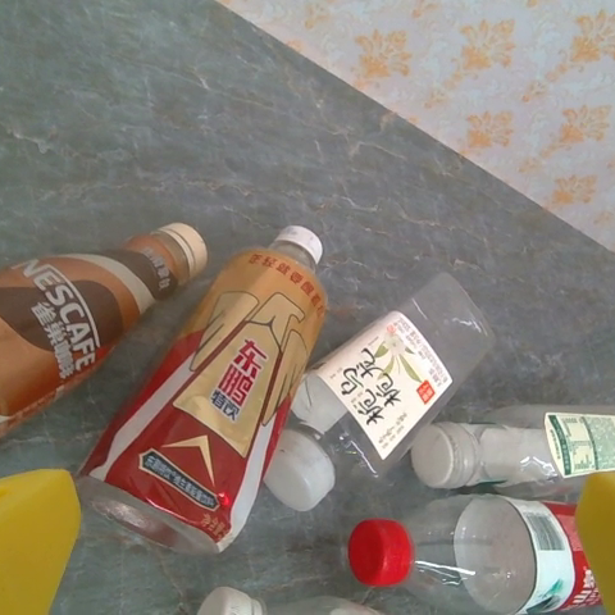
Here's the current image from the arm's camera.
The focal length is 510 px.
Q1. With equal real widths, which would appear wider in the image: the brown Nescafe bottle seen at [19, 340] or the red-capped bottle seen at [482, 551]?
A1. The brown Nescafe bottle

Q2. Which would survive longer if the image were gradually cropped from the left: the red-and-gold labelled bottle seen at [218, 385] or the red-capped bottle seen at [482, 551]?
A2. The red-capped bottle

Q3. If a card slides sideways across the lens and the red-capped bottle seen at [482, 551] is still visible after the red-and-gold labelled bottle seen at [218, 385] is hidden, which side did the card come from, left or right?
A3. Left

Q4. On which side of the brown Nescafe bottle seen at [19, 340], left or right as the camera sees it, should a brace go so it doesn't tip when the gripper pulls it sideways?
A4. Right

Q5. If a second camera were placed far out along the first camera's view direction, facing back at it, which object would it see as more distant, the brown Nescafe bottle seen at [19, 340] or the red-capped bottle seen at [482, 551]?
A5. The brown Nescafe bottle

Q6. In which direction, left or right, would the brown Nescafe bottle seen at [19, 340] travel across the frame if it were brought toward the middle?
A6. Right

